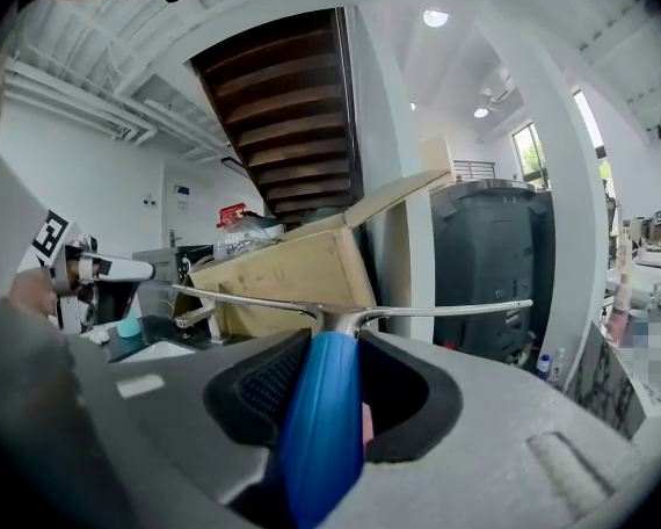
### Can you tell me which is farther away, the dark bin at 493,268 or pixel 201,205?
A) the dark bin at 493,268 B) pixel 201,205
B

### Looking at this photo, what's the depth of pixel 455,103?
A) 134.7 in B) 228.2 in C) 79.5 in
A

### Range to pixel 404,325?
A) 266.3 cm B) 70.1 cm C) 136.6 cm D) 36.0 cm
B

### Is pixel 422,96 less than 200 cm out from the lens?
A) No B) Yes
A

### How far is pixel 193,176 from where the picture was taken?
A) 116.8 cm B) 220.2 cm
B

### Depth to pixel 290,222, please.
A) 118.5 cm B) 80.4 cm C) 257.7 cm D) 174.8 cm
C

